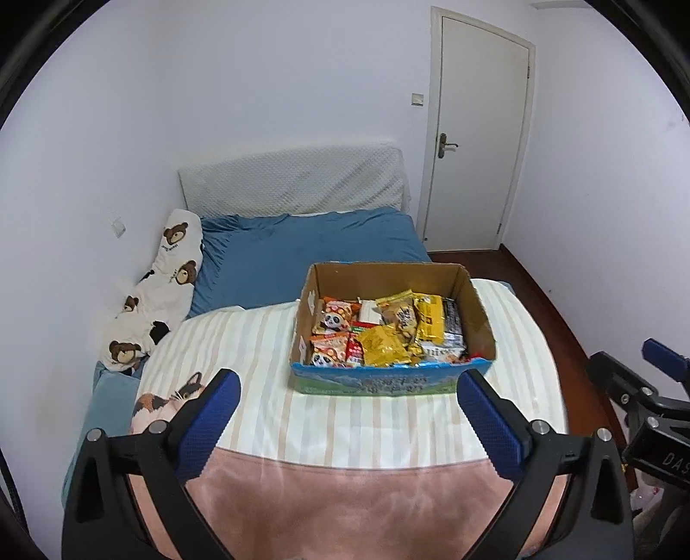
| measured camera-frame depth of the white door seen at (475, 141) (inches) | 62.1 |
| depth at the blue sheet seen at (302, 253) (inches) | 54.0 |
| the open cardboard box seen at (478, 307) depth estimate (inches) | 18.8 |
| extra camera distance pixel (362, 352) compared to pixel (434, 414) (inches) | 2.6 |
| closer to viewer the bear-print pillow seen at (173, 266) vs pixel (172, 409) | pixel (172, 409) |
